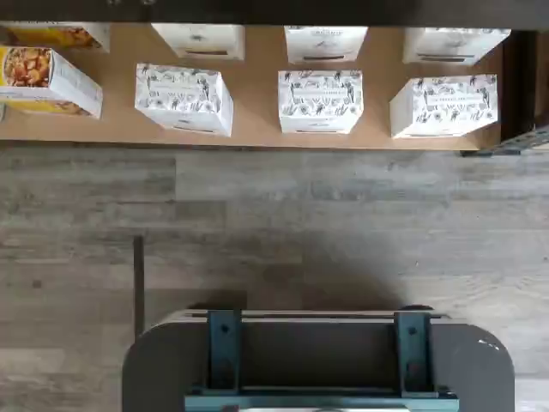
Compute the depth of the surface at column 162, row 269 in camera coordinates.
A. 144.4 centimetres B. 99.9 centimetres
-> B
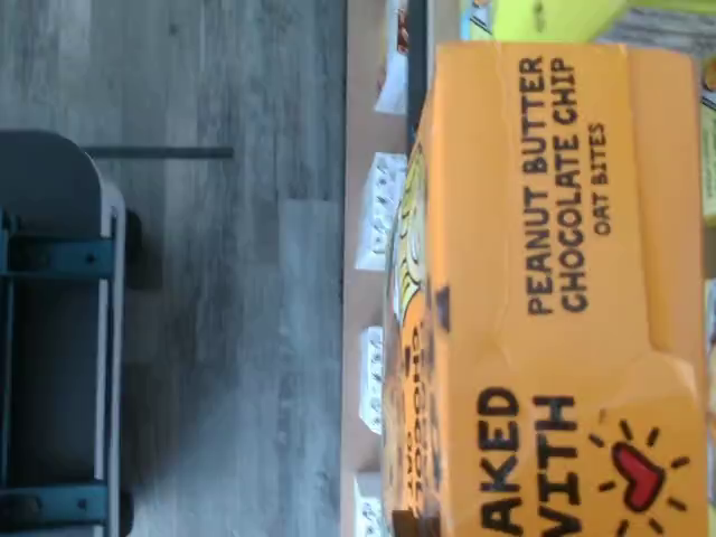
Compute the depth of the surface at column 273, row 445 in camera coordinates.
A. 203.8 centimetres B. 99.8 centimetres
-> B
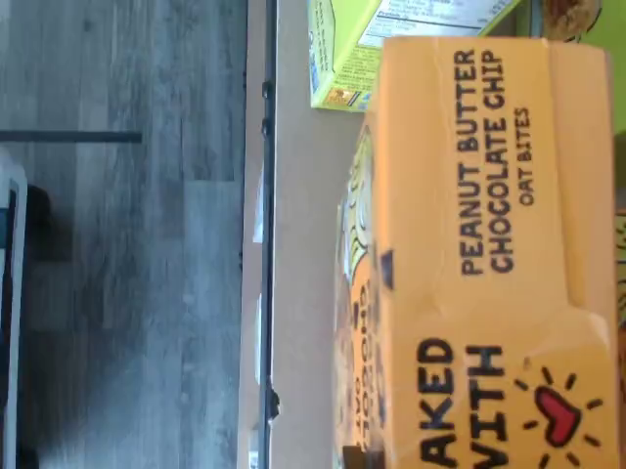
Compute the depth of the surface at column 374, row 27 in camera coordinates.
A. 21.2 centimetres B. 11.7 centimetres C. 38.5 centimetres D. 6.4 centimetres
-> A
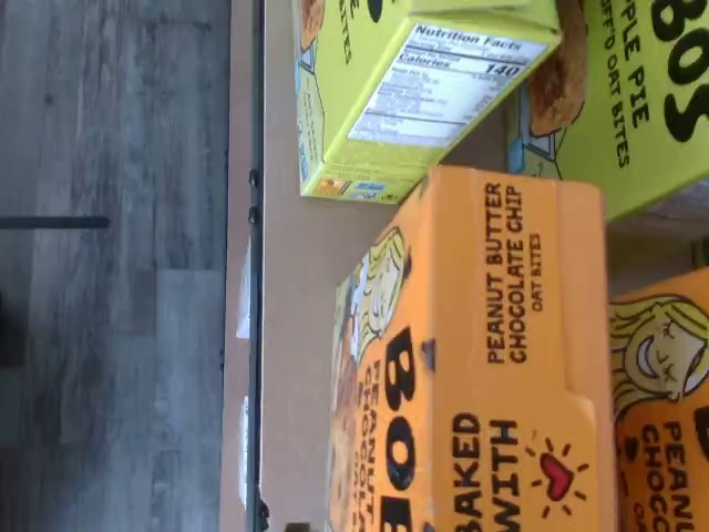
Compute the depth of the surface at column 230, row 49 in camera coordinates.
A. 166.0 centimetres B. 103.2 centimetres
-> B
